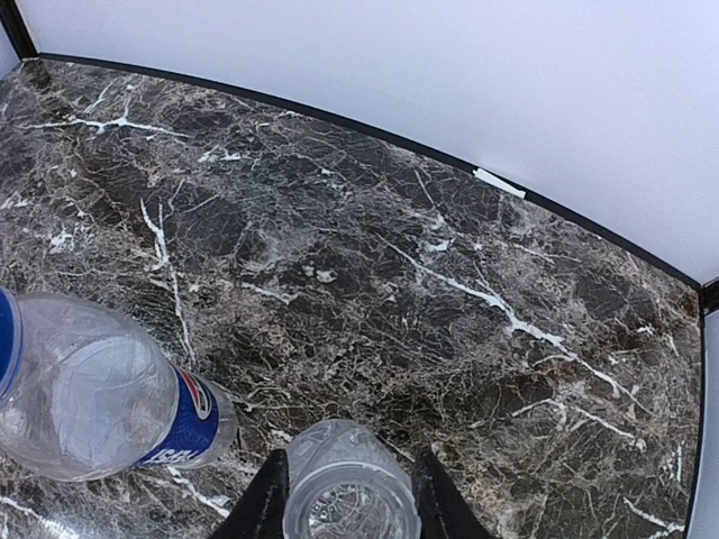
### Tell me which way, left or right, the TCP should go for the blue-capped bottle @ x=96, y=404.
Left, as far as I can tell.

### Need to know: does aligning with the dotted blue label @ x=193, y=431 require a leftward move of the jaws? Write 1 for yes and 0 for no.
1

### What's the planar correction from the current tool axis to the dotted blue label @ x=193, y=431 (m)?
Go 0.071 m left and 0.046 m down.

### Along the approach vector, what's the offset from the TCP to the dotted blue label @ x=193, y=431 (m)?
Approx. 0.047 m.

